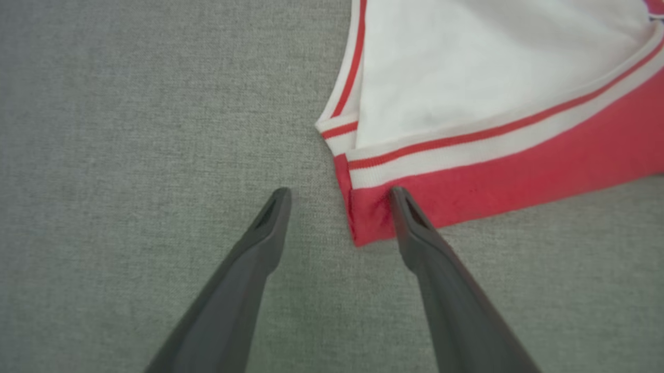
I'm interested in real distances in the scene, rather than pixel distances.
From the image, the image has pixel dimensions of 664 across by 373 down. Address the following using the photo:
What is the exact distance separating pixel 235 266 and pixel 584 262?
0.467 feet

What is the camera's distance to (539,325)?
10.4 cm

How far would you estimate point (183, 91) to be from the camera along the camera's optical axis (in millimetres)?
123

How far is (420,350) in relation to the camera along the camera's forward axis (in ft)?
0.347

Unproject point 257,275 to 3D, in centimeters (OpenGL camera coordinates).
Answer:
(-2.1, -2.8, -7.3)

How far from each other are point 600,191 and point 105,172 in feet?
0.757

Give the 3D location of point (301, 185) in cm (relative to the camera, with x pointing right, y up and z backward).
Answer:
(-1.4, -0.3, -11.4)

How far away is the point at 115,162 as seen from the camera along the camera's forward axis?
0.119 m

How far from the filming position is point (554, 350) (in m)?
0.103

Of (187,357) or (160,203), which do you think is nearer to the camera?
(187,357)

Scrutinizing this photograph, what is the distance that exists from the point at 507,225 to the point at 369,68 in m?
0.094

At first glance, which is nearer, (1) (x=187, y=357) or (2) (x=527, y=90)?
(1) (x=187, y=357)

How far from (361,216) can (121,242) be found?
110mm

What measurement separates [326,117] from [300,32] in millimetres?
48

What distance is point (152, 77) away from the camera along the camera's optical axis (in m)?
0.125

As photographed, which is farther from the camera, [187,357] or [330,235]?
[330,235]

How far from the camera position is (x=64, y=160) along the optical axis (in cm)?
12.0

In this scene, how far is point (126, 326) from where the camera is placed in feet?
0.357

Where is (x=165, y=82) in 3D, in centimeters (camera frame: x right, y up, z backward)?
(-8.3, 4.8, -12.4)

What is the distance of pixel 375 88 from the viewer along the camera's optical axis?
11.5cm

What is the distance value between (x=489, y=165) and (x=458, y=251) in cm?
4.0
